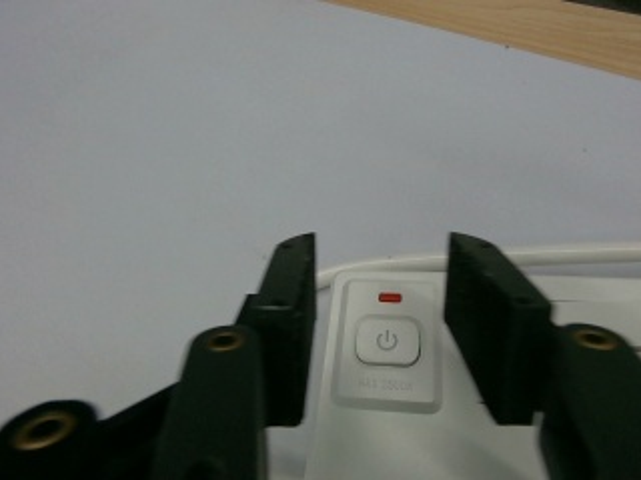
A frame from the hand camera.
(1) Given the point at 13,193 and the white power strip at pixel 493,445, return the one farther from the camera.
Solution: the point at 13,193
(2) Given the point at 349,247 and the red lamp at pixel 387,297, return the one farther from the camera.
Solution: the point at 349,247
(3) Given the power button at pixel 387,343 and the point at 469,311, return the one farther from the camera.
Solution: the power button at pixel 387,343
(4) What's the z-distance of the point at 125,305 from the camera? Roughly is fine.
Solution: 7 inches
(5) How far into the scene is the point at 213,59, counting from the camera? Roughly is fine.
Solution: 10 inches
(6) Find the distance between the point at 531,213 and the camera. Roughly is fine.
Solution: 7 inches
